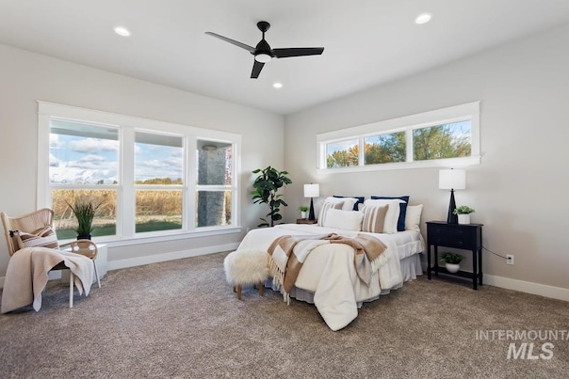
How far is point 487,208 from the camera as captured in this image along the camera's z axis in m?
3.47

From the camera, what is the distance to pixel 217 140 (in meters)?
5.50

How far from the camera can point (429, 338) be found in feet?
7.13

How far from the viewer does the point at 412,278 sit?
366cm

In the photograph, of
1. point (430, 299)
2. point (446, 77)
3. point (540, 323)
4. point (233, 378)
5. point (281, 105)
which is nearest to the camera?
point (233, 378)

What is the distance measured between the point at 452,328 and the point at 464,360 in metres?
0.48

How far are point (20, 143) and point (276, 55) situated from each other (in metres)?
3.50

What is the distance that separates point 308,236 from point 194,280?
5.56 feet

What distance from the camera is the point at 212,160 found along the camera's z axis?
5538 millimetres

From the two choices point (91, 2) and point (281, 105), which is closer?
point (91, 2)

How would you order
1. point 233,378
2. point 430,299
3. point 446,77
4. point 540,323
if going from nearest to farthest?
point 233,378, point 540,323, point 430,299, point 446,77

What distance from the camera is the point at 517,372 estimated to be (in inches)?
68.8

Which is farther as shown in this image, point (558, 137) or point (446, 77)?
point (446, 77)

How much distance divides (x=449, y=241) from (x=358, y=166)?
2.04 m

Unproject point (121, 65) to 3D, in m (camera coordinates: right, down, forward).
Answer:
(-2.36, -1.80, 4.00)

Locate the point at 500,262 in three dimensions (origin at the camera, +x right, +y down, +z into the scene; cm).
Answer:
(270, 92, 338)

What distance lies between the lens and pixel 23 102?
362 centimetres

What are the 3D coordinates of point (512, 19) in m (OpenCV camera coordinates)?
(2.41, -1.80, 2.83)

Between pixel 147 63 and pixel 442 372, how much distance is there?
4733mm

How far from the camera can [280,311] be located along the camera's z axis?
8.88 ft

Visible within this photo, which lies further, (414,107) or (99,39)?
(414,107)

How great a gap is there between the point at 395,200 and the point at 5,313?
4594 millimetres

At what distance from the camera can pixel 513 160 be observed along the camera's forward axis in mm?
3270
